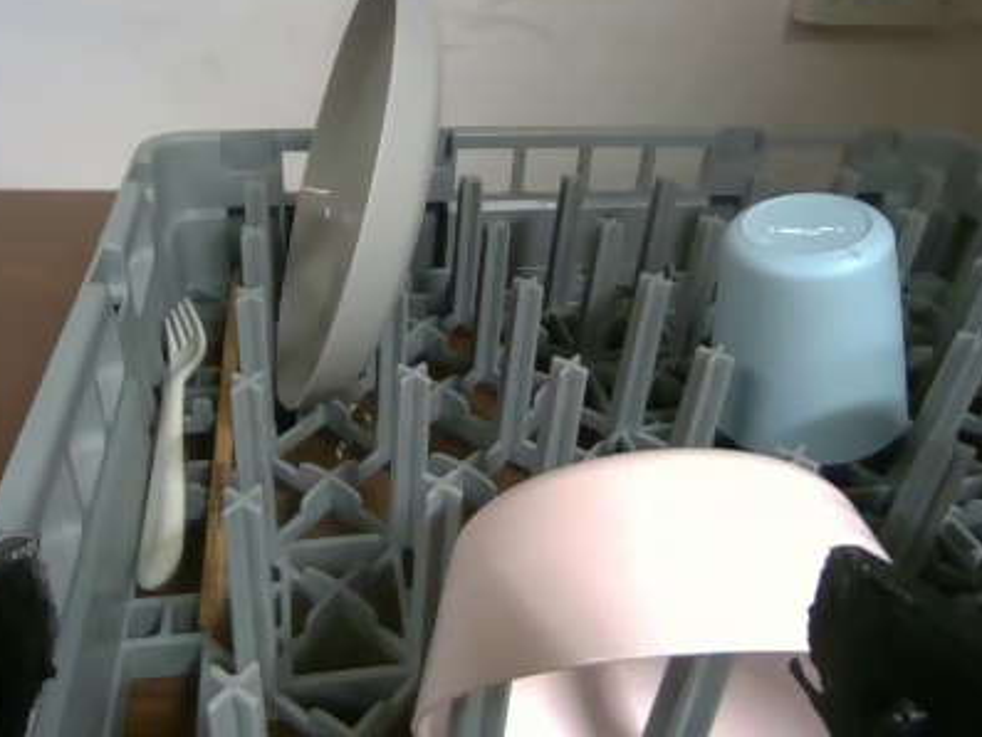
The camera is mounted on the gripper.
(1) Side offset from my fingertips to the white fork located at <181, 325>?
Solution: The left/right displacement of the white fork located at <181, 325> relative to the tool tip is 12.2 centimetres to the left.
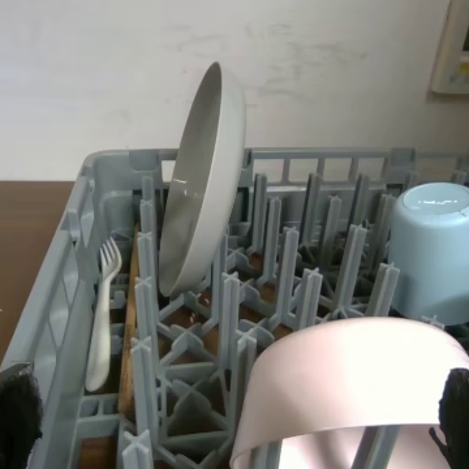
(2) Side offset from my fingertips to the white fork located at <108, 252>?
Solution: The left/right displacement of the white fork located at <108, 252> relative to the tool tip is 12.2 centimetres to the left.
